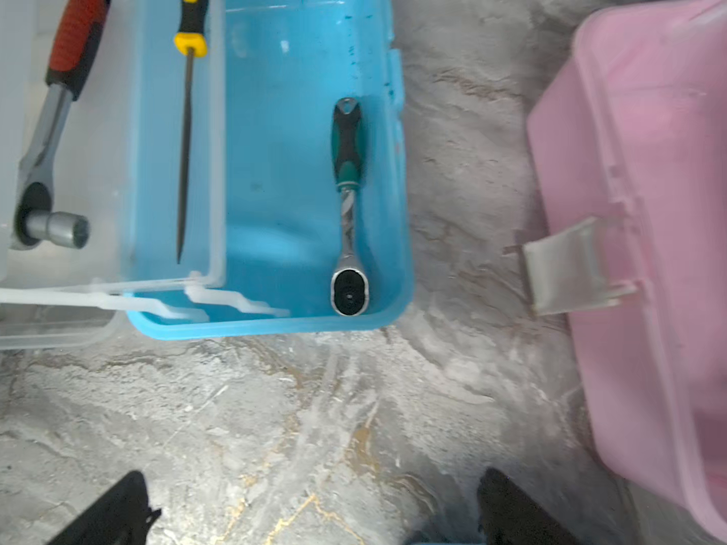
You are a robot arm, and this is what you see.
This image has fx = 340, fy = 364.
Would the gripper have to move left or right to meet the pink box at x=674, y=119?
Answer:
In this image, the pink box at x=674, y=119 sits on the gripper's right.
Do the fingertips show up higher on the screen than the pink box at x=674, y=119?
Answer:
No.
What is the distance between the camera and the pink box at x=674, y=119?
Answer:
The pink box at x=674, y=119 has a depth from the camera of 260 mm.
